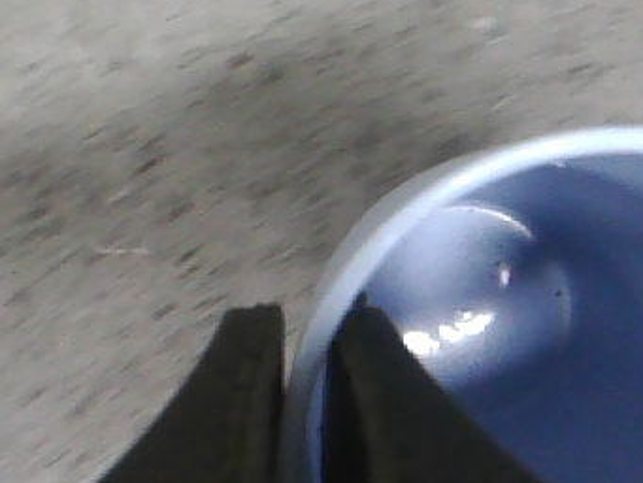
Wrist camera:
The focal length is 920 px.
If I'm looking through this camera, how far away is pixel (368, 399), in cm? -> 9.4 cm
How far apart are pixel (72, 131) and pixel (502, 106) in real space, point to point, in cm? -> 10.4 cm
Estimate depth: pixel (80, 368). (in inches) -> 8.4 in
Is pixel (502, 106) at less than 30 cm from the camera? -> yes
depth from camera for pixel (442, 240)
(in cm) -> 19.8 cm
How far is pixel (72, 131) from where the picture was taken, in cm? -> 21.3 cm
